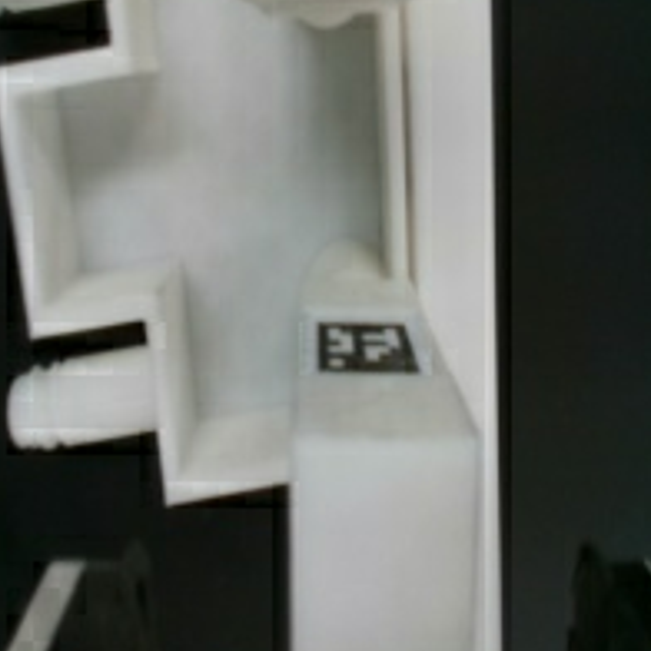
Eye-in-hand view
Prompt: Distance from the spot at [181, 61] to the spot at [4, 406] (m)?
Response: 0.088 m.

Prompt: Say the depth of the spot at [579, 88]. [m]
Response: 0.159 m.

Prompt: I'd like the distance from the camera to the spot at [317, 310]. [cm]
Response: 12.6 cm.

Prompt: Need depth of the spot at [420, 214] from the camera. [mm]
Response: 137 mm.

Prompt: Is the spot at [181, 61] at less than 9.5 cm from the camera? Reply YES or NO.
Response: NO.

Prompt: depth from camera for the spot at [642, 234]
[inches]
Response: 6.5 in.

